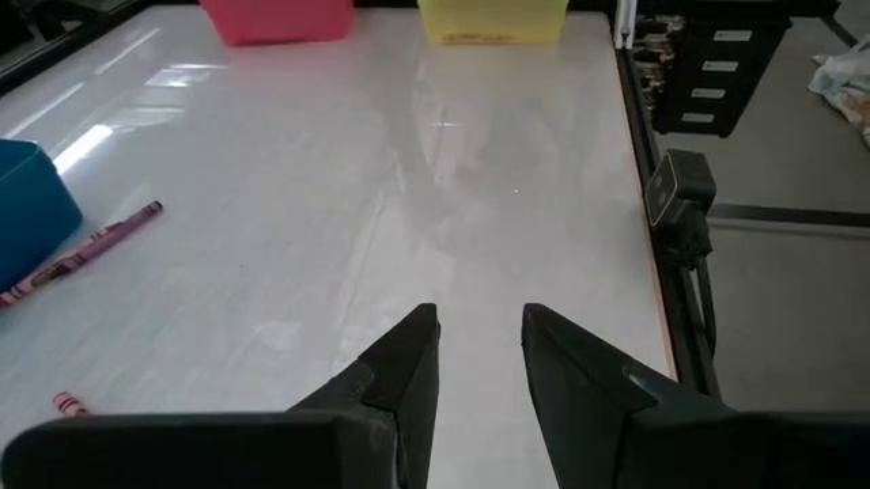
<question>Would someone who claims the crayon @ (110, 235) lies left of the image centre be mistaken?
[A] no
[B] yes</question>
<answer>A</answer>
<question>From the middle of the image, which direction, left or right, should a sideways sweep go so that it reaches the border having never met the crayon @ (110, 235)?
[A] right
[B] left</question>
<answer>A</answer>
